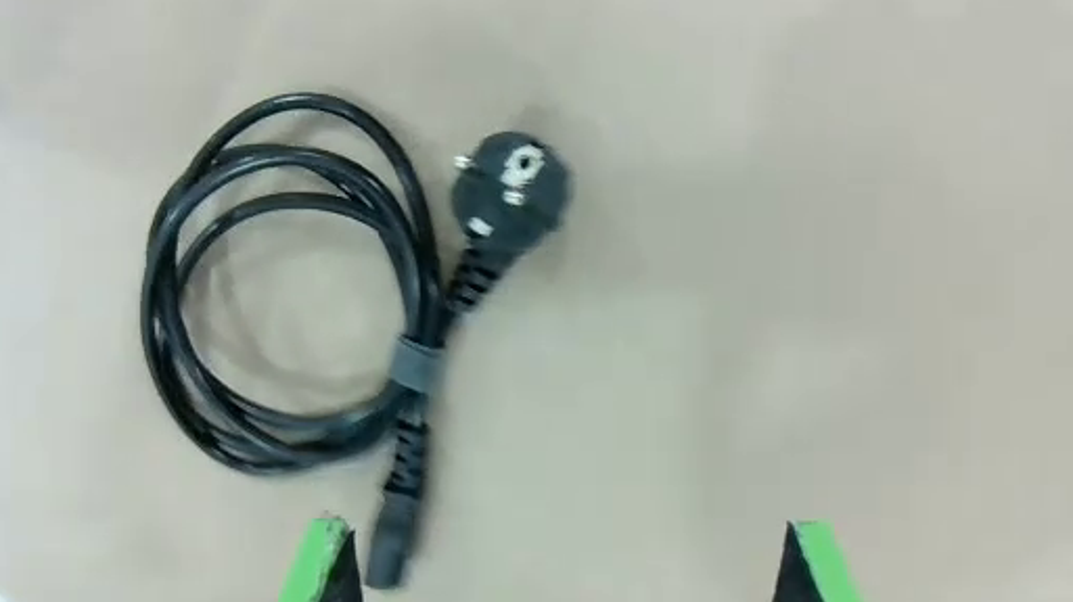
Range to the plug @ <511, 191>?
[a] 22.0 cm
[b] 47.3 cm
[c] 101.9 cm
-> [a] 22.0 cm
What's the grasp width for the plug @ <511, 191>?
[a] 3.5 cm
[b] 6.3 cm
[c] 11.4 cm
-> [a] 3.5 cm
